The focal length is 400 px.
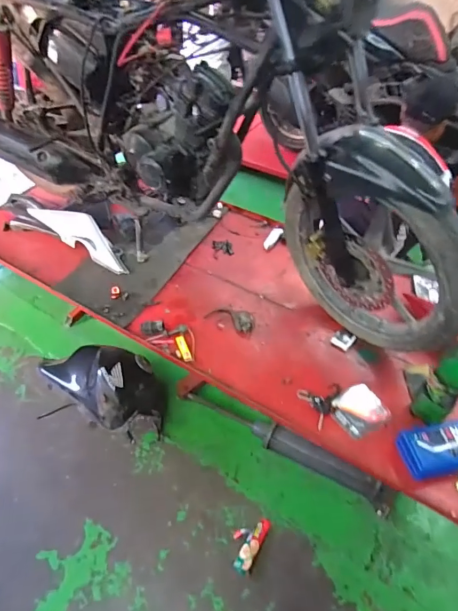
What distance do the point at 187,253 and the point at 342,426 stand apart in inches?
32.42

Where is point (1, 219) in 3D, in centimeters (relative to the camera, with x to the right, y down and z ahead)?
(-90.0, -33.9, 160.6)

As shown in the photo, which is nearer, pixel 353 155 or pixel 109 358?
pixel 353 155

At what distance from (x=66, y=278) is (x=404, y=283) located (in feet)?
3.70

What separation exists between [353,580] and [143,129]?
1471mm

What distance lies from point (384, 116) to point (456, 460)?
73.33 inches

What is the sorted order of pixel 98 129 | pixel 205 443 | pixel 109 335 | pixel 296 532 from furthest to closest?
pixel 109 335 > pixel 205 443 > pixel 296 532 > pixel 98 129

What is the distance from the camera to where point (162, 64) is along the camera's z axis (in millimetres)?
1089

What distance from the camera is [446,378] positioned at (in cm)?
89.0

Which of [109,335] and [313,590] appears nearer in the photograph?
[313,590]

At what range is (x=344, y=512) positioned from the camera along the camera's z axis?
1.31m

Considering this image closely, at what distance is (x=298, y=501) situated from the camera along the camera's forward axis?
1.36m

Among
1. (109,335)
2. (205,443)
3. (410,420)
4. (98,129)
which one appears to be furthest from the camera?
(109,335)

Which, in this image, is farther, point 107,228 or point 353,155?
point 107,228

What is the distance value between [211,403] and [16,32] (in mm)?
1300

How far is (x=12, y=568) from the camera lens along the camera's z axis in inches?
48.58

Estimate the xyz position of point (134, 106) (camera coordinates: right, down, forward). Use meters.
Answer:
(-0.257, -0.537, 1.129)

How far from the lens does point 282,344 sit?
1.20 m

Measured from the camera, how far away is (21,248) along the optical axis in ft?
5.20

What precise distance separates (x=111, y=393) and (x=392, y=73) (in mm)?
1899

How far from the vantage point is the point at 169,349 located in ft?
3.95

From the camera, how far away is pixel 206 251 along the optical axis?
1.51 m

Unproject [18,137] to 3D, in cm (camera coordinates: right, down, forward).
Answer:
(-63.4, -50.1, 123.9)
